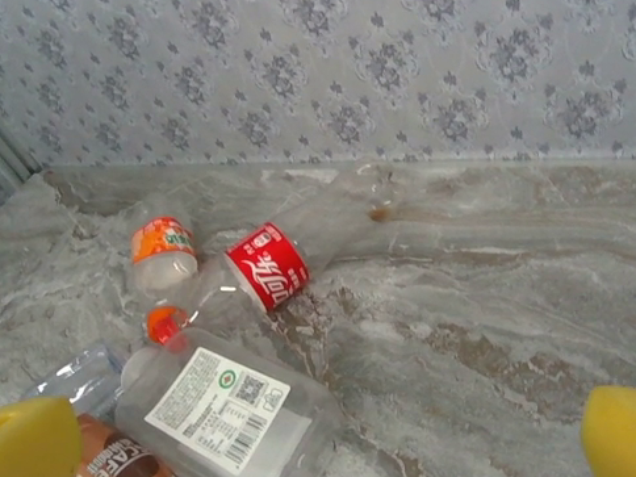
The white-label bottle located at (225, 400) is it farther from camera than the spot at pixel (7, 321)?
Nope
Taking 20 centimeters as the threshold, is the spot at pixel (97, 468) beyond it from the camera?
Yep
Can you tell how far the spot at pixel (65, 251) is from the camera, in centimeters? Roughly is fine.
59 centimeters
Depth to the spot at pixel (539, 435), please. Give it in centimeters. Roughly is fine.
31 centimeters
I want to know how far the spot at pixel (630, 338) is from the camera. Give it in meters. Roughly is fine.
0.34 meters
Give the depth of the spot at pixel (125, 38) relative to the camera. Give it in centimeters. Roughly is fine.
56 centimeters
